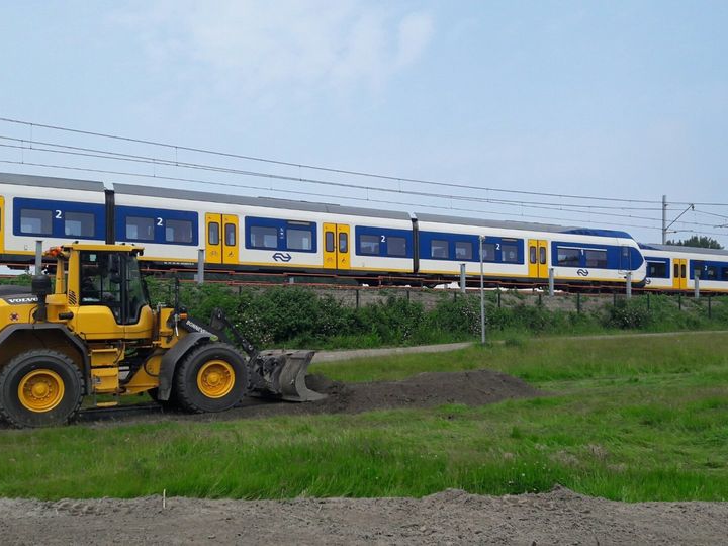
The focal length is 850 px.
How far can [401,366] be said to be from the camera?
21.5 meters

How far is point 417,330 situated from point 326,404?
47.2ft

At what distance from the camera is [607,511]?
6.88 m

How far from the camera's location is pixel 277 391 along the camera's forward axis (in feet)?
50.9

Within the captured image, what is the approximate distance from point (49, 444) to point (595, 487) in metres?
6.80

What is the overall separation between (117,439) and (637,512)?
6838 millimetres

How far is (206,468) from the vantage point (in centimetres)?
858

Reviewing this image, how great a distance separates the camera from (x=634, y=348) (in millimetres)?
25033

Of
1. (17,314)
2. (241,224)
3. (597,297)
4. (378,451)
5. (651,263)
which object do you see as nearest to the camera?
(378,451)

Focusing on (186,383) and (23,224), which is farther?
(23,224)

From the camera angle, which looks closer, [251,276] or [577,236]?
[251,276]

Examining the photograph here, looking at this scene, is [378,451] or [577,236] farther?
[577,236]

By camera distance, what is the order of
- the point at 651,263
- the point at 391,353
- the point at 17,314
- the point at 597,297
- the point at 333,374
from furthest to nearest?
1. the point at 651,263
2. the point at 597,297
3. the point at 391,353
4. the point at 333,374
5. the point at 17,314

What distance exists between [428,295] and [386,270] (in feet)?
8.17

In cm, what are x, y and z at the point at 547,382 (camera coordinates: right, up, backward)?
(426, -255, -1951)

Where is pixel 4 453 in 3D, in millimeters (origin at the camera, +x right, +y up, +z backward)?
(-4162, -2093, -10054)

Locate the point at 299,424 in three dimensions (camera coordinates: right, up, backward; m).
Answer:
(-0.92, -2.18, -12.29)

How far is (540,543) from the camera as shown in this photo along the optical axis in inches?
243

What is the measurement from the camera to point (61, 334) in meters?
13.6

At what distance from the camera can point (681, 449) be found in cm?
1045

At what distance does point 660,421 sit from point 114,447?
7.64 metres

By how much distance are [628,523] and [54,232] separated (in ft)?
75.8

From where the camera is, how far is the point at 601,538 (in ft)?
20.4
